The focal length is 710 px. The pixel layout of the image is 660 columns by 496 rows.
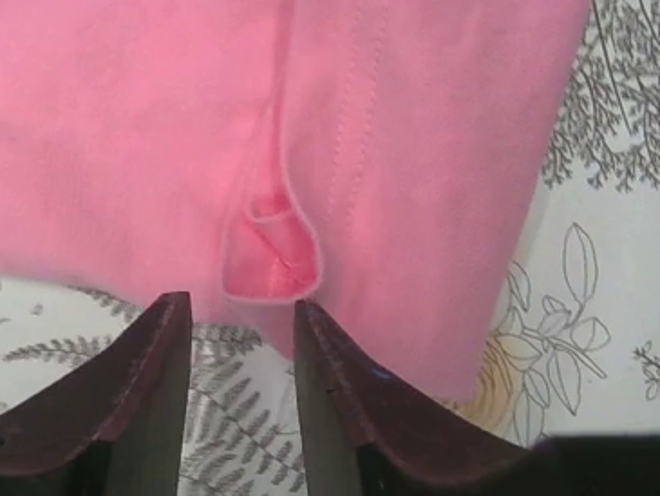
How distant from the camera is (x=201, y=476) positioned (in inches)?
7.75

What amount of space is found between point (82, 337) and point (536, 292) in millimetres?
123

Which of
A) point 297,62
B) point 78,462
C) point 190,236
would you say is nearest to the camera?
point 78,462

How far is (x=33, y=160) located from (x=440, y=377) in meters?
0.120

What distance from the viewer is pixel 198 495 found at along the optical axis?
0.197 metres

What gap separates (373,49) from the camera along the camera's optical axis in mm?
159

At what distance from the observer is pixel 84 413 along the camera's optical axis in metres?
0.083

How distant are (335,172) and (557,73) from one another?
5.8 cm

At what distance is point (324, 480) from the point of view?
0.302ft

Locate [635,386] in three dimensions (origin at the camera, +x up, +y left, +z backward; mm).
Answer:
(-36, -79, -196)

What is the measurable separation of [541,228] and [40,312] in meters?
0.137

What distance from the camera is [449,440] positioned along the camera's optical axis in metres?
0.078

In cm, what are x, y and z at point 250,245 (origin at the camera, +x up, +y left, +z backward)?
(0.1, 2.0, -17.5)

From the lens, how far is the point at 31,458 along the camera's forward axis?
0.065 meters

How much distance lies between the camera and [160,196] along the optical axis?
0.593ft

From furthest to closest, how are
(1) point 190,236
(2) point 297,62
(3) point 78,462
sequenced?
(1) point 190,236
(2) point 297,62
(3) point 78,462

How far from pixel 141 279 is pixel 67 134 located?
0.140 feet

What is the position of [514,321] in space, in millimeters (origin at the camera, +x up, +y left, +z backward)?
(-19, -48, -194)

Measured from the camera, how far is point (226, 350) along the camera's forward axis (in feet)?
0.634

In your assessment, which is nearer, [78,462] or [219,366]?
[78,462]

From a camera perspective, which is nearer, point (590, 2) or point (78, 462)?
point (78, 462)

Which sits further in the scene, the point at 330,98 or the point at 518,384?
the point at 518,384
